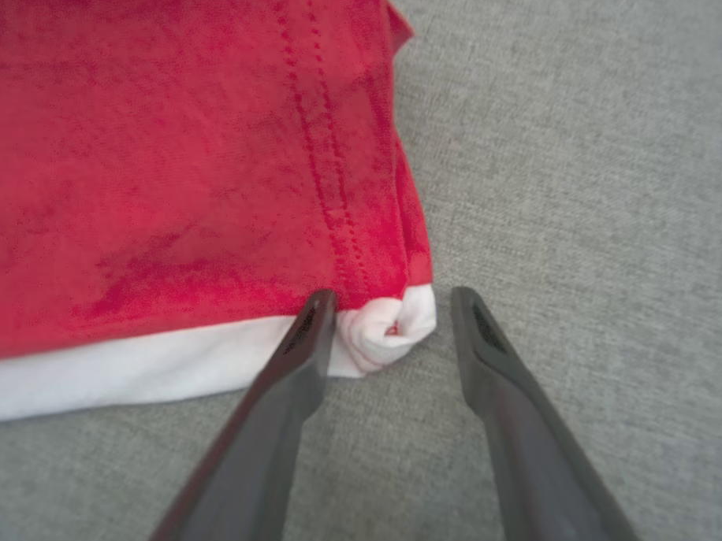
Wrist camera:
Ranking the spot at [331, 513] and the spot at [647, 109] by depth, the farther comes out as the spot at [647, 109].
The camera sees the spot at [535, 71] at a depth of 0.114 metres.
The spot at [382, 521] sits 0.086 metres from the camera.
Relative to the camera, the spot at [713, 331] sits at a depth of 0.090 metres.
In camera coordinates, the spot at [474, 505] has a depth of 0.085 metres.
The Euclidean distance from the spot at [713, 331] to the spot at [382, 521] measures 0.091 metres.
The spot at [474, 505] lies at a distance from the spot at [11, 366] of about 0.120 metres.
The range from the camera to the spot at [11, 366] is 0.102 metres.
